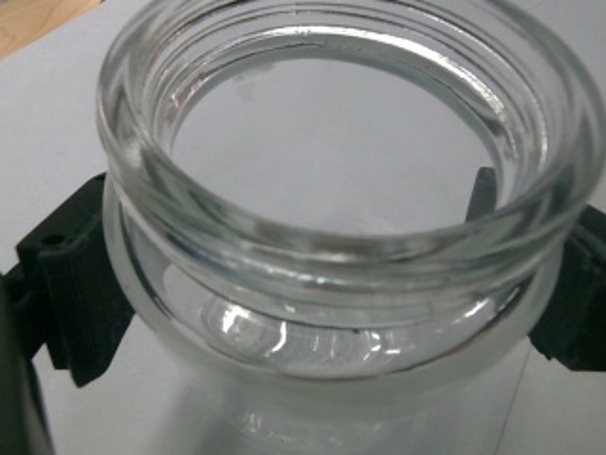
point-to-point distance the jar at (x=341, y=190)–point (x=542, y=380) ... 0.101 metres
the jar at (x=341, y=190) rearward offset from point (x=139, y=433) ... 0.055 metres
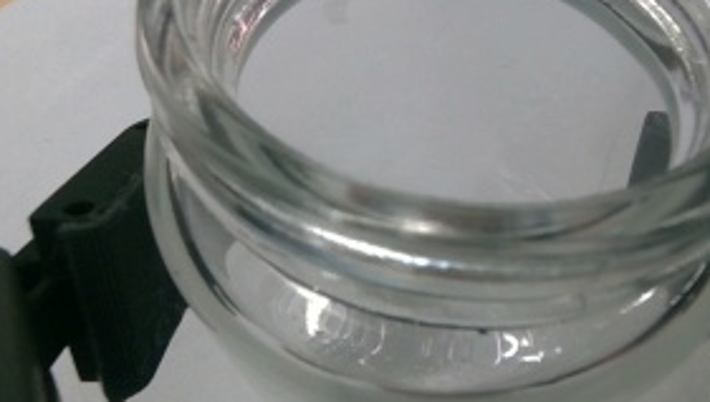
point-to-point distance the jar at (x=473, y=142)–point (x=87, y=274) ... 0.176 metres
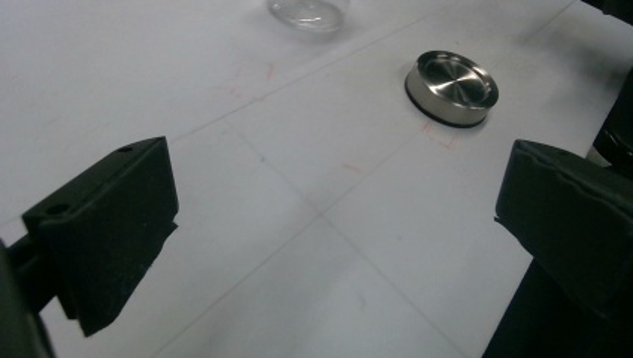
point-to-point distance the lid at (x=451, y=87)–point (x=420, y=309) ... 0.175 metres
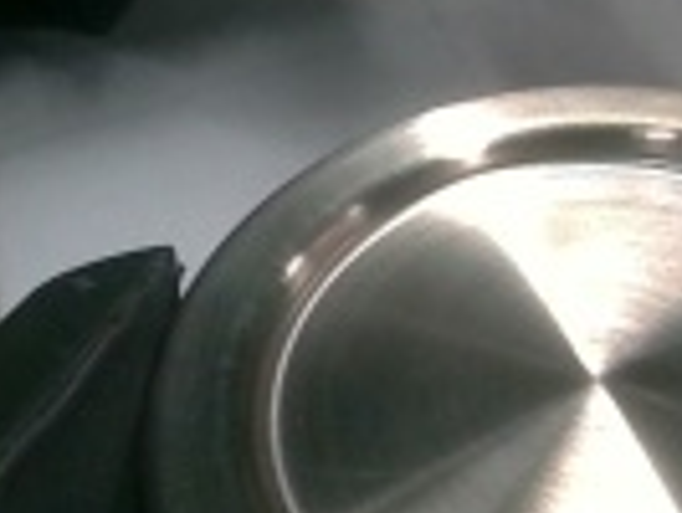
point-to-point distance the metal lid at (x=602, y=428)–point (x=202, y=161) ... 0.178 metres
